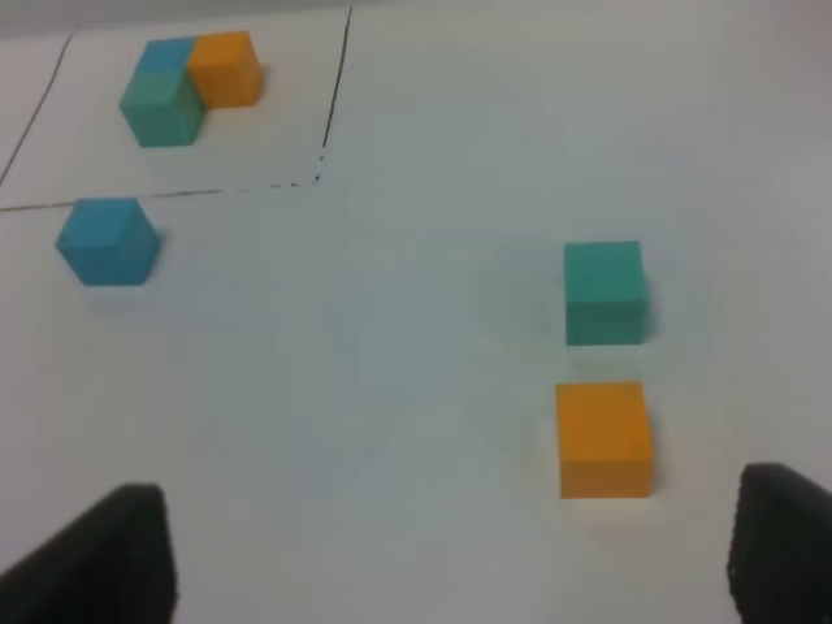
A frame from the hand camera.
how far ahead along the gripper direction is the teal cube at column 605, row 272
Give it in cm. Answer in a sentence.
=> Depth-wise, along the approach, the teal cube at column 605, row 272 lies in front of the fingers by 27.3 cm.
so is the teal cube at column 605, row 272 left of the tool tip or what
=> no
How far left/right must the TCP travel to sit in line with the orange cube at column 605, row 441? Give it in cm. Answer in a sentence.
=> Seen from the wrist camera, the orange cube at column 605, row 441 is offset from the fingertips by 8.4 cm to the right.
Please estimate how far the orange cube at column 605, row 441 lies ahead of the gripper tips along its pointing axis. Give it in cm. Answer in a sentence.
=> To be level with the orange cube at column 605, row 441, the gripper must still advance 19.5 cm.
